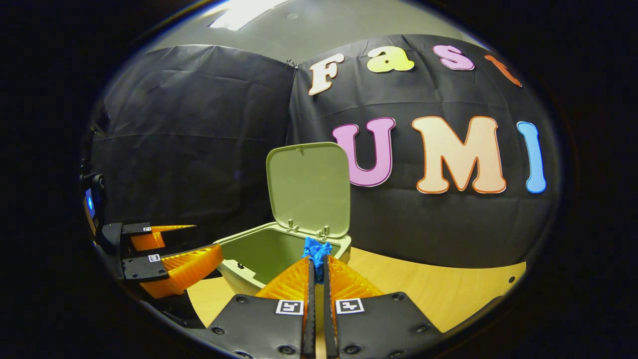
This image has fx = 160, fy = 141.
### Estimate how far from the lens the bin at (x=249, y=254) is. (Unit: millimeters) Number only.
308

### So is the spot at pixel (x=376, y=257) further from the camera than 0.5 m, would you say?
yes

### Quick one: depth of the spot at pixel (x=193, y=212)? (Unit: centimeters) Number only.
70.9

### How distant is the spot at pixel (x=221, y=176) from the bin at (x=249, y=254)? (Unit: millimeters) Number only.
585

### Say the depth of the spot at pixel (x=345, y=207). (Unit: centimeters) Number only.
29.0

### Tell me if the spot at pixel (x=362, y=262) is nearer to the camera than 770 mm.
yes

